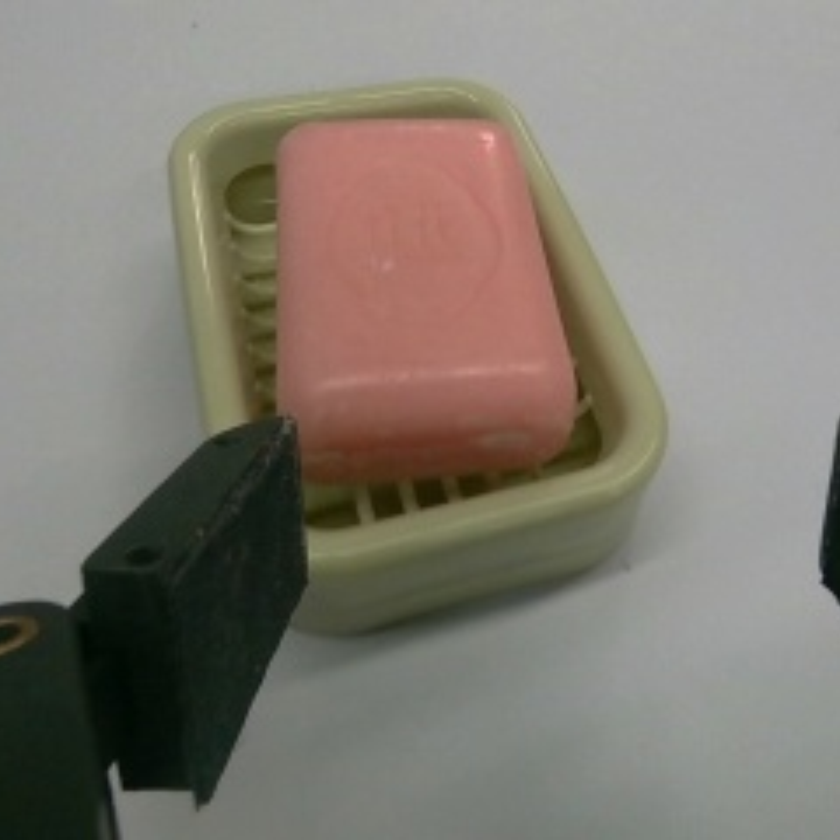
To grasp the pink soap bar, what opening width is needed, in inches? 2.1 inches
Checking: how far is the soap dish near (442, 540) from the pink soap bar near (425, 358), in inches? 1.3 inches
